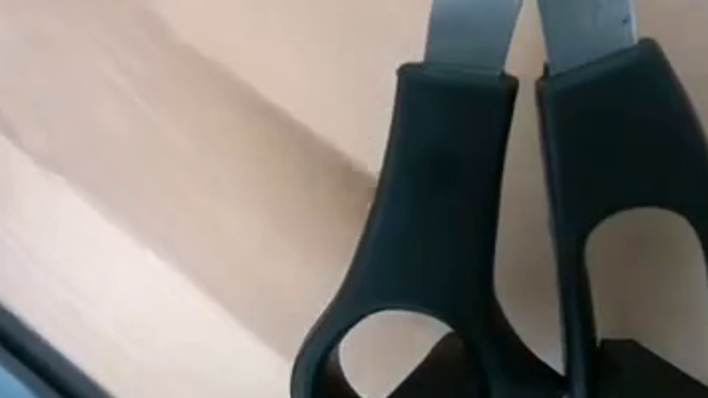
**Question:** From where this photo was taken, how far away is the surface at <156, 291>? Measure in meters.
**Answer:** 0.162

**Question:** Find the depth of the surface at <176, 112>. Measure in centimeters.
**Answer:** 14.6

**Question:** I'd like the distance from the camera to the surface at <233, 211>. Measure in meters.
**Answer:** 0.145

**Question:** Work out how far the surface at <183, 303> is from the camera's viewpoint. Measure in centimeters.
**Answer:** 15.9

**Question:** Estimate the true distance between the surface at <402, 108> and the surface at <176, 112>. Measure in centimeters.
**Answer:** 7.2

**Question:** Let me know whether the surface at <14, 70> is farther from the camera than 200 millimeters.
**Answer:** No.

